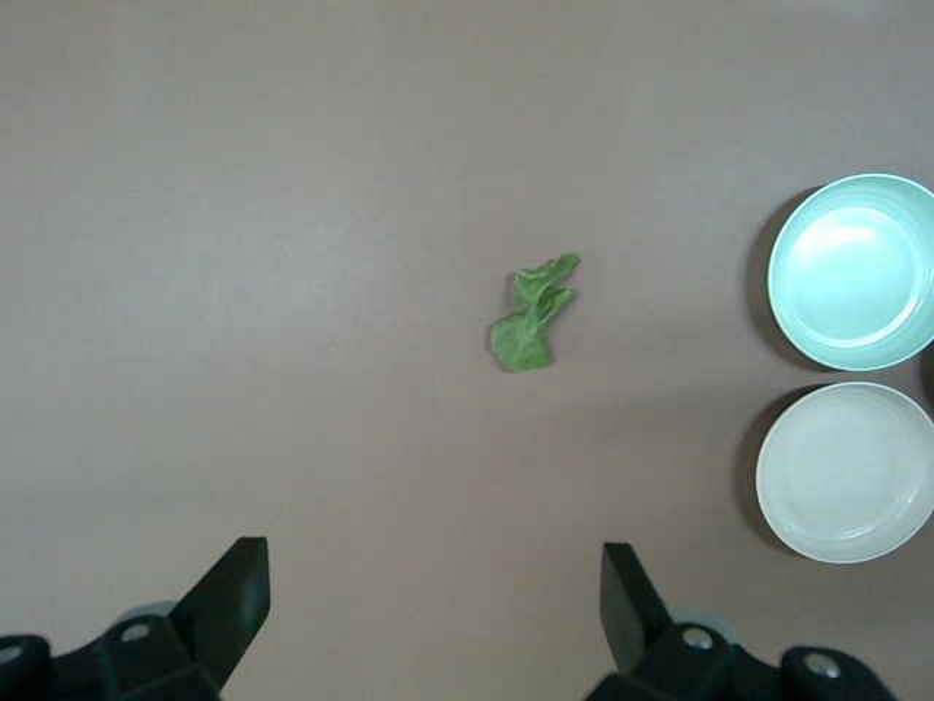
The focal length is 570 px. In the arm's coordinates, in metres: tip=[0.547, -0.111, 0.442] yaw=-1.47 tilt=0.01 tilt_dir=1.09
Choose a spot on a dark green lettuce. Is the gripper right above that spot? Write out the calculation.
Dark green lettuce: at (531, 311)
Where the gripper would land: (467, 381)
Error right in the picture: about 0.066 m
Error up in the picture: about 0.074 m
Picture right, in the arm's axes = (cos(yaw), sin(yaw)) = (cos(-1.47), sin(-1.47)) = (0.101, -0.995)
Picture up, in the arm's axes = (-sin(yaw), cos(yaw)) = (0.995, 0.101)
Move = error right * picture right + error up * picture up = 0.066 * (0.101, -0.995) + 0.074 * (0.995, 0.101) = (0.080, -0.058) m
Target = tip + move = (0.547, -0.111) + (0.080, -0.058) = (0.627, -0.169) m
Distance to move = sqrt(0.080^2 + (-0.058)^2) = 0.099 m
Lined up (within 0.02 m)? 0.099 >= 0.02, so no
